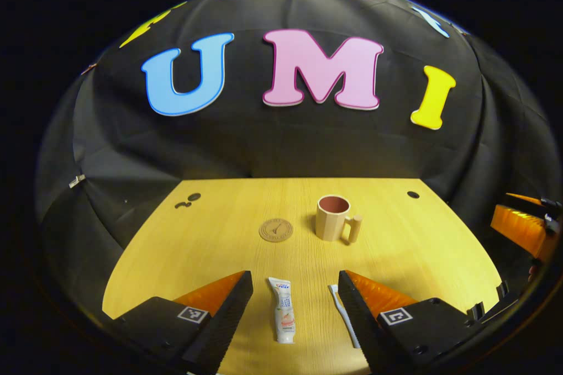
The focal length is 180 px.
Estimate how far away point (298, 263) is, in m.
0.36
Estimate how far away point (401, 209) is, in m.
0.53
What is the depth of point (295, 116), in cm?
49.6
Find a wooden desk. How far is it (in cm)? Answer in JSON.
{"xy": [431, 252], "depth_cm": 34.9}
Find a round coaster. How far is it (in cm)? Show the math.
Location: (275, 230)
Opposite edges: (258, 230), (293, 230)
Size in pixels = 293 - 258 = 35 px
Physical size: about 9.0 cm
Depth = focal length * physical size / size in pixels = 180 * 9.0 / 35 = 46.3 cm
